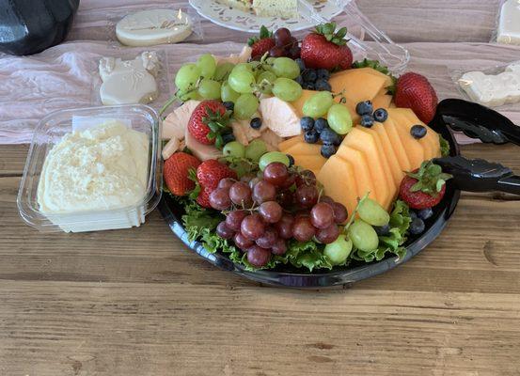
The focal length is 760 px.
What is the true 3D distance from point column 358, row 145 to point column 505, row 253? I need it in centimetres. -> 19.2 cm.
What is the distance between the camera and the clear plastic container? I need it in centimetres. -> 77.6 cm.
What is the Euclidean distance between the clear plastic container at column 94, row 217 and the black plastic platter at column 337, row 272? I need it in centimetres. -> 25.3 cm.
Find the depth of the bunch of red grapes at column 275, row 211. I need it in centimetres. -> 68.8 cm.
